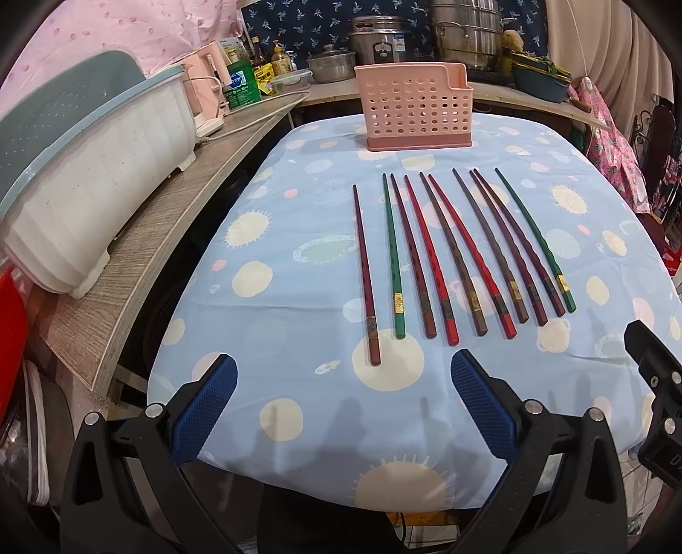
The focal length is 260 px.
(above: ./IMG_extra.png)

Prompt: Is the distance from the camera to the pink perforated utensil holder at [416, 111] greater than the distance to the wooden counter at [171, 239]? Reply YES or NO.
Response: YES

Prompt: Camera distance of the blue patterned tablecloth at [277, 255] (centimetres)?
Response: roughly 28 cm

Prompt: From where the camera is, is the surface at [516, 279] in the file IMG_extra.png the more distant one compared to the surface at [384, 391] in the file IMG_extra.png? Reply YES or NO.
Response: YES

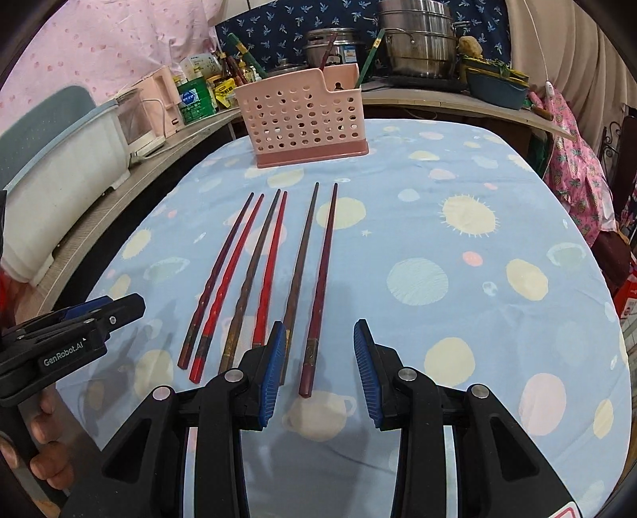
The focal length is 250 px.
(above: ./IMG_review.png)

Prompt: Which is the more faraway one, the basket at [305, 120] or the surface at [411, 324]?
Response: the basket at [305, 120]

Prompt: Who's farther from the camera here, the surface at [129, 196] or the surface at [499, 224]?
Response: the surface at [129, 196]

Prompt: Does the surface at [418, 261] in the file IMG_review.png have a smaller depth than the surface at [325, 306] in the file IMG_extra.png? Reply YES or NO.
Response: YES

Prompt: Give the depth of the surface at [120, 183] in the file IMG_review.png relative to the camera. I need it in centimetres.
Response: roughly 38 cm

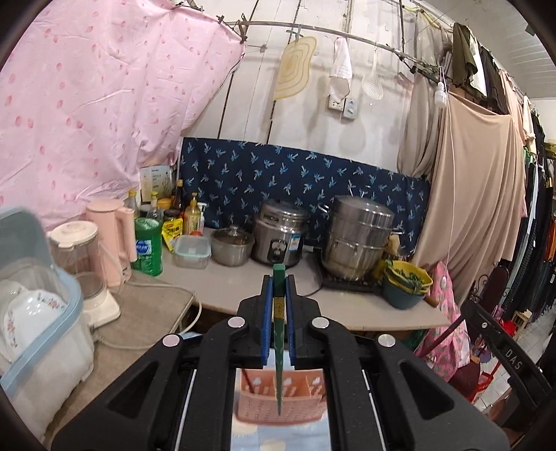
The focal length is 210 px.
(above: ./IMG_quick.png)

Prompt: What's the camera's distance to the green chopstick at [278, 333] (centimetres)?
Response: roughly 11 cm

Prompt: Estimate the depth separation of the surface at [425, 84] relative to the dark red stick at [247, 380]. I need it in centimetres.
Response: roughly 55 cm

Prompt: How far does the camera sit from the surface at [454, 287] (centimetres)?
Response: roughly 104 cm

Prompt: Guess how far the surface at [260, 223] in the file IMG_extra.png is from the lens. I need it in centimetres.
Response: roughly 32 cm

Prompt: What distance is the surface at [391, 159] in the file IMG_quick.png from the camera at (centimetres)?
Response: roughly 115 cm

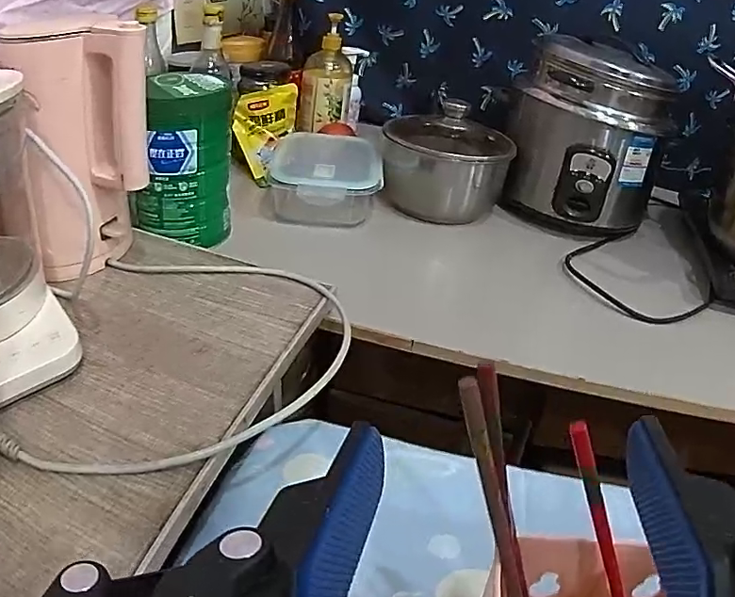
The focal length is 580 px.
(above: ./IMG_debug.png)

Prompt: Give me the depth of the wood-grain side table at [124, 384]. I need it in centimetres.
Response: roughly 43 cm

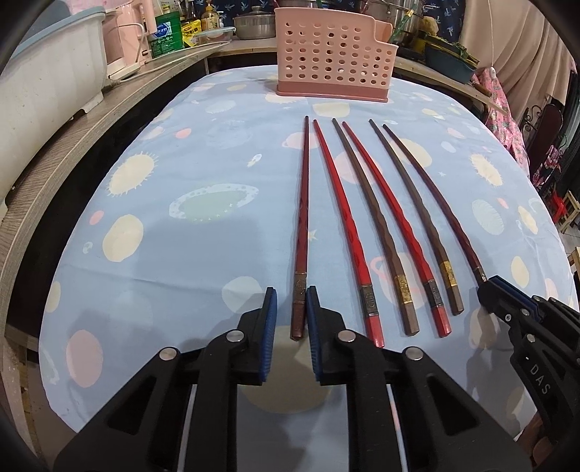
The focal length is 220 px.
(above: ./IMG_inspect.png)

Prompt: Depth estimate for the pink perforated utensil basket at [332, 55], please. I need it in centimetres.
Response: roughly 24 cm

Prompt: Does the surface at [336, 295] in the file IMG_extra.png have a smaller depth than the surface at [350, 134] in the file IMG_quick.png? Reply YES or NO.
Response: YES

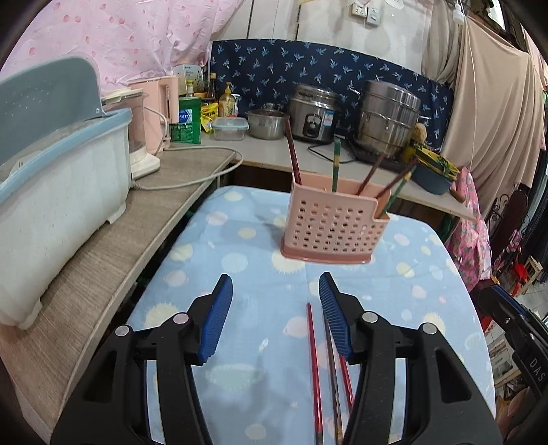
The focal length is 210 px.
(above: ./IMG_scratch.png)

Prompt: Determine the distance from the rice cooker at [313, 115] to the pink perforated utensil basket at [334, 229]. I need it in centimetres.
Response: roughly 66 cm

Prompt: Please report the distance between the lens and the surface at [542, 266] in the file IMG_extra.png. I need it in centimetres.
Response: roughly 20 cm

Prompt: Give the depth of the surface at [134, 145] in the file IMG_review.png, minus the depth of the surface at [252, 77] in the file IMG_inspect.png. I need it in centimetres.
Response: 11 cm

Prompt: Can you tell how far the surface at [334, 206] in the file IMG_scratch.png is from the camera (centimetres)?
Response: roughly 31 cm

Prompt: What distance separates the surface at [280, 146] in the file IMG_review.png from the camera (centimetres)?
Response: roughly 35 cm

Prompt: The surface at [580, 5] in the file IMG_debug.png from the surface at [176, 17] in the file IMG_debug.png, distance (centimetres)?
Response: roughly 68 cm

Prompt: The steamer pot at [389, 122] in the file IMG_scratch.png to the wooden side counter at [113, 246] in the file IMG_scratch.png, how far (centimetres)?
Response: roughly 92 cm

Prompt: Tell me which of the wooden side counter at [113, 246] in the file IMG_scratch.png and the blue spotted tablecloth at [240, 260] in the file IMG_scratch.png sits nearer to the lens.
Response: the wooden side counter

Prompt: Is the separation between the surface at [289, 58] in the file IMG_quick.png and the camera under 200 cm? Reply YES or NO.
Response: YES

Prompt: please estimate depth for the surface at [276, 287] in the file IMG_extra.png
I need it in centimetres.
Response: roughly 25 cm

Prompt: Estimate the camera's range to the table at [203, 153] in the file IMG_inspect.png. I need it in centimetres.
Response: roughly 21 cm

